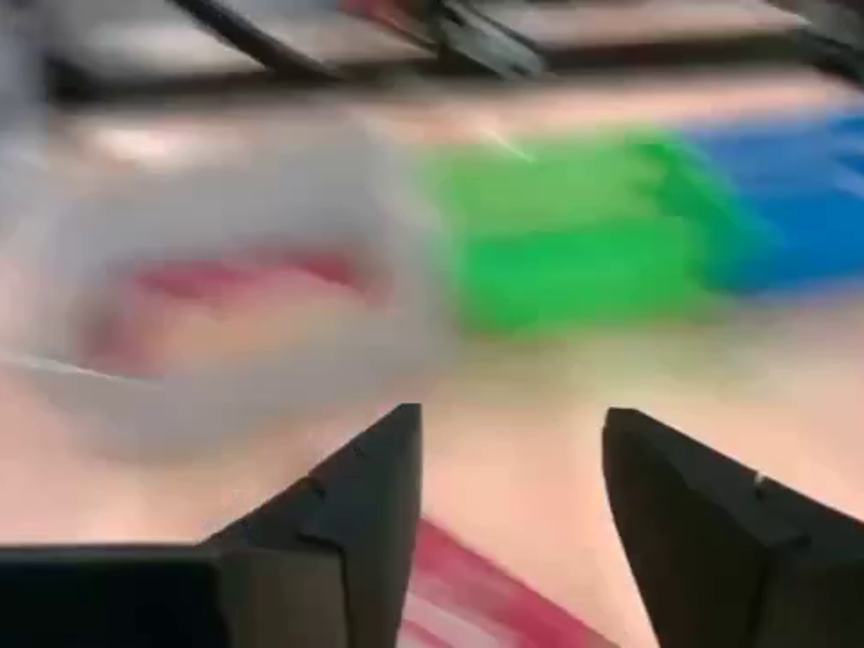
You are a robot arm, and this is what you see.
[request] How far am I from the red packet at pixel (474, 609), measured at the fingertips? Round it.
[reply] About 13 centimetres.
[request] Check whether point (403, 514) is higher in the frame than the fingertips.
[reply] No.
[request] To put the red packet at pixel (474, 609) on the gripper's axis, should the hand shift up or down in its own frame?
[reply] Down.
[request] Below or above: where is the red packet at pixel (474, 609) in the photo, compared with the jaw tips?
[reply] Below.
